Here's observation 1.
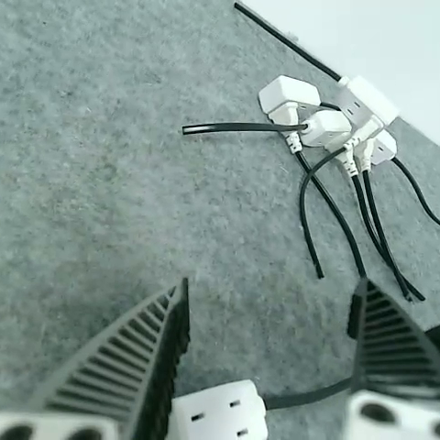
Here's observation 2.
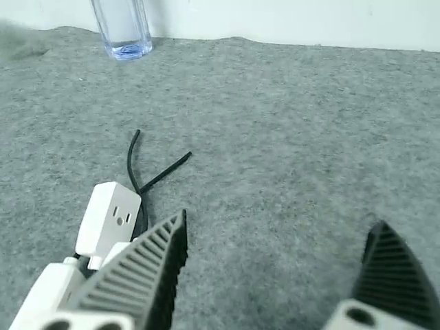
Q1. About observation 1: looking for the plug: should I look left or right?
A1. Right

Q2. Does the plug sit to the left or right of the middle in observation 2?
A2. Left

